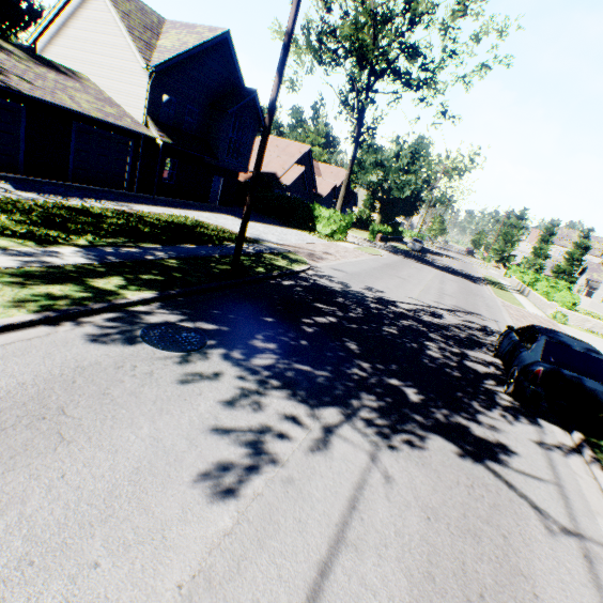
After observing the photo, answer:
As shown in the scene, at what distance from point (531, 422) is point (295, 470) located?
580cm

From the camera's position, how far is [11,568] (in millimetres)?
2495

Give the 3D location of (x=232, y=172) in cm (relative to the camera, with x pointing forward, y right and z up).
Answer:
(2878, -574, 1078)

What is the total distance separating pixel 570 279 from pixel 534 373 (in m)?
70.5

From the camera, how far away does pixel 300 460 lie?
4.25 m

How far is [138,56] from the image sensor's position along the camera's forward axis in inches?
751

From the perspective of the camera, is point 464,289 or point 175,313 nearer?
point 175,313

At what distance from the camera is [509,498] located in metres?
4.67

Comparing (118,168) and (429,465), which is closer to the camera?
(429,465)

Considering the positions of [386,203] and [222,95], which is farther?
[386,203]

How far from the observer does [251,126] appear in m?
26.9

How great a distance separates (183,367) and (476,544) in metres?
4.48

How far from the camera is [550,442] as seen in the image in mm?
6528

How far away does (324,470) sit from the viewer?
4.19 meters

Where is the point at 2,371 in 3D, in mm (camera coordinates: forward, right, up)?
(4288, -3666, -861)

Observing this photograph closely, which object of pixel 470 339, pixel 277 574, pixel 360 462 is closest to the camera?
pixel 277 574

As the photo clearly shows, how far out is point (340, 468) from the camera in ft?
14.1

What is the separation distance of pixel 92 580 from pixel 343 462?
2.80 meters

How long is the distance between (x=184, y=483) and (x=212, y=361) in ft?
8.08

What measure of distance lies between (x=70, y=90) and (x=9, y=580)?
21.8m

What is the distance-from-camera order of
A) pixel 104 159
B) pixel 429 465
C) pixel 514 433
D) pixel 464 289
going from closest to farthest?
pixel 429 465 < pixel 514 433 < pixel 104 159 < pixel 464 289

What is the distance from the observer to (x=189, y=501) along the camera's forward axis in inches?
131

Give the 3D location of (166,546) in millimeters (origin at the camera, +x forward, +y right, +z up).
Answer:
(2903, -1134, -2064)
